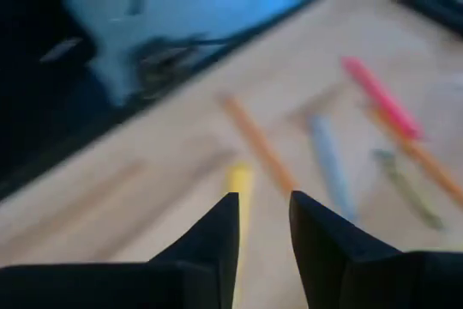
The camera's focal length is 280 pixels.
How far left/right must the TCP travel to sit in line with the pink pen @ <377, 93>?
16.5 cm right.
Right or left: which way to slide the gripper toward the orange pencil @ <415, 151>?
Right.
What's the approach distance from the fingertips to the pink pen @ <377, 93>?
25.6 cm.
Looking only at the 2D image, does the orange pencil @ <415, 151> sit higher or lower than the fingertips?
Higher.
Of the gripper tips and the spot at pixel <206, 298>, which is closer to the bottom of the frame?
The spot at pixel <206, 298>.
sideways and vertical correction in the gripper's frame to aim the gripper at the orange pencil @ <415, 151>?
18.8 cm right, 4.8 cm down.
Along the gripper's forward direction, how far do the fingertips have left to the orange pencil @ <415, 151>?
19.4 cm.
